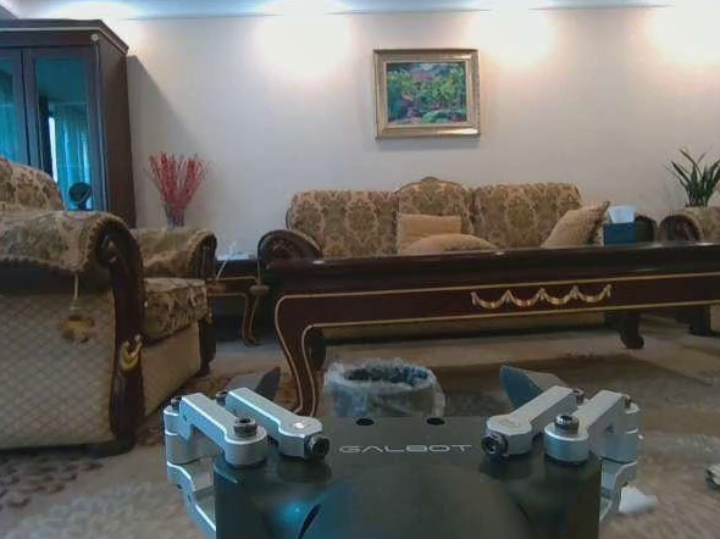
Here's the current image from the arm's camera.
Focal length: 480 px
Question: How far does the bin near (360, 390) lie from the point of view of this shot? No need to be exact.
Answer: About 3 feet from the camera.

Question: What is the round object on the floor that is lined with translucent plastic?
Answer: It is a trash bin lined with a plastic bag.

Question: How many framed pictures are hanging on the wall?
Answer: One framed picture

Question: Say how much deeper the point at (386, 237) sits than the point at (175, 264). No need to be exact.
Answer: That's about 4 feet.

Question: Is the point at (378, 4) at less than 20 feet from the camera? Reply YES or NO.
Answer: YES

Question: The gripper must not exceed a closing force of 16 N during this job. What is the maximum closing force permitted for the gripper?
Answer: 16 N

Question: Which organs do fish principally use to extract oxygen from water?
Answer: Their gills

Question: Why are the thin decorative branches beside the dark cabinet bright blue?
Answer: They are red, not blue.

